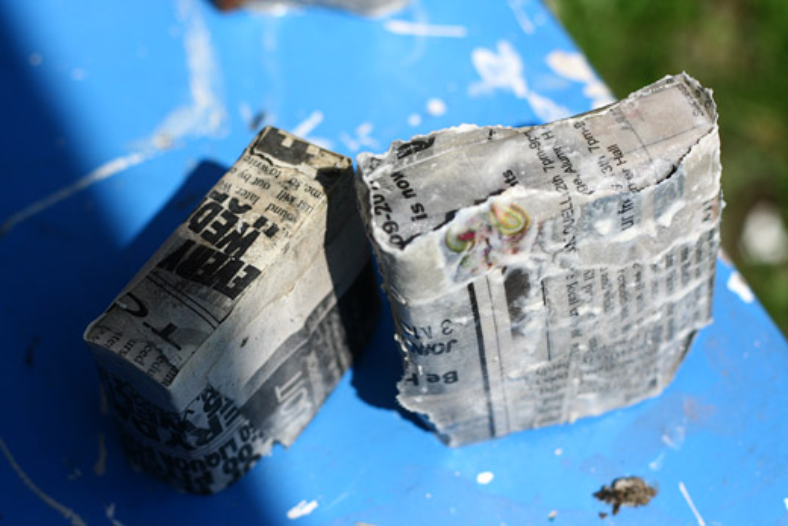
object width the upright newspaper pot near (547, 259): 8 centimetres
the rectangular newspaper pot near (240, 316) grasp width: 6 centimetres
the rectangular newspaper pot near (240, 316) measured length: 10 centimetres
